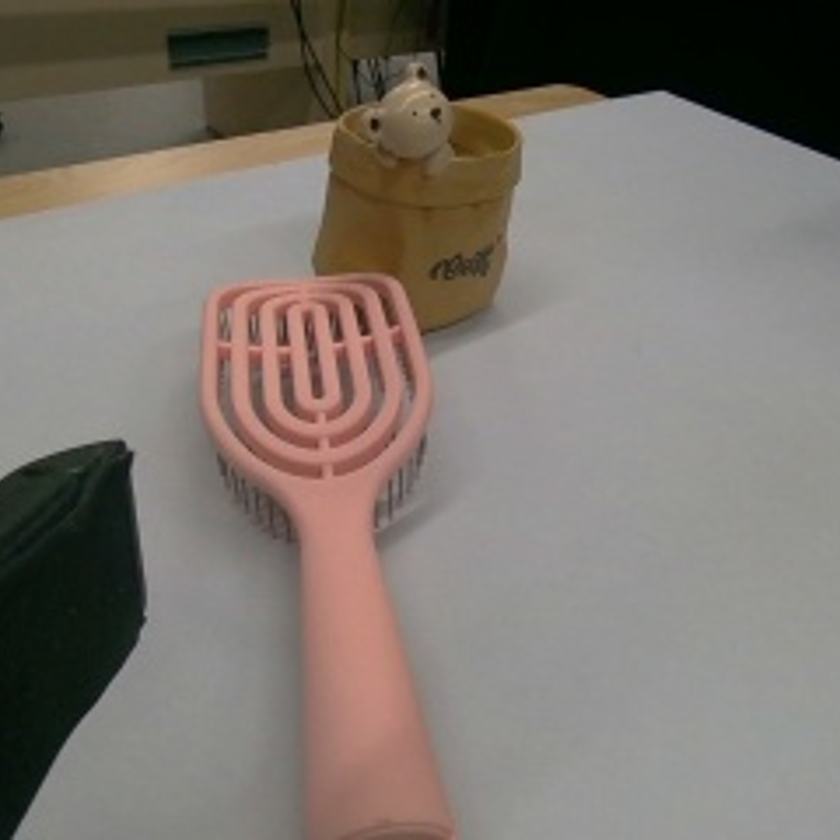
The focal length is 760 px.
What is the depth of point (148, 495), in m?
0.242
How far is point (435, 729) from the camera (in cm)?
19.2
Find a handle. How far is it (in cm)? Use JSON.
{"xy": [379, 796], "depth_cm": 14.4}
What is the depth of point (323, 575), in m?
0.195
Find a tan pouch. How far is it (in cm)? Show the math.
Pixel: (414, 225)
Edge pixels: (326, 197), (506, 226)
Span in the image = sqrt((506 - 326)**2 + (226 - 197)**2) = 182 px
Actual span ~ 7.5 cm
Depth = focal length * actual span / span in the image = 760 * 7.5 / 182 = 31.3 cm
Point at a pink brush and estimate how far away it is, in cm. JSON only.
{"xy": [316, 376], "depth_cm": 25.2}
